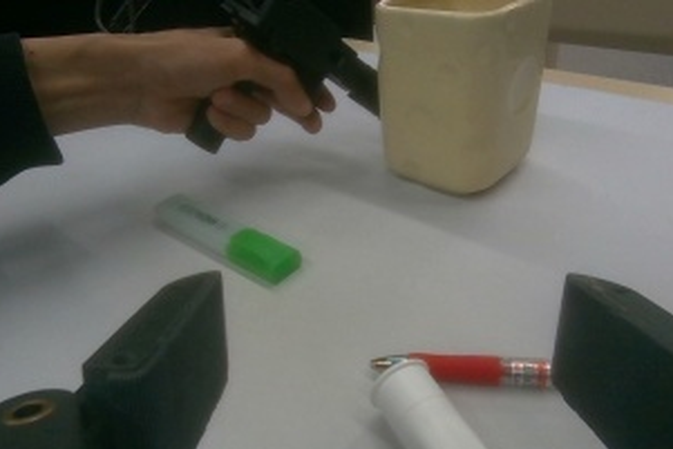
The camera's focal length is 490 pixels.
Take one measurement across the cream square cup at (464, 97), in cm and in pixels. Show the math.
True size ≈ 9.8 cm
Endpoints: (381, 97), (537, 97)
Apparent size = 537 - 381 = 156 px
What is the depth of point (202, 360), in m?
0.082
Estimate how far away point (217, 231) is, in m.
0.298
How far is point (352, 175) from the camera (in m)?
0.356
